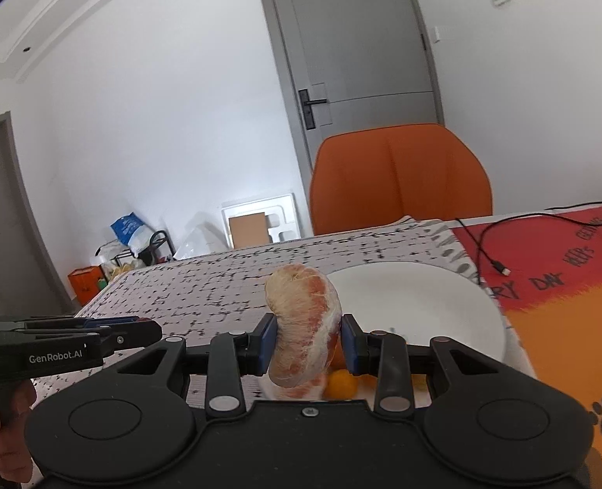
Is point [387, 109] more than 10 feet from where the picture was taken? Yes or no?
No.
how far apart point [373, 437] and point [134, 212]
roughly 7.4 feet
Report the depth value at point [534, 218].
Close to 1.3 feet.
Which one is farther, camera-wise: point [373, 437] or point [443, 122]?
Looks like point [443, 122].
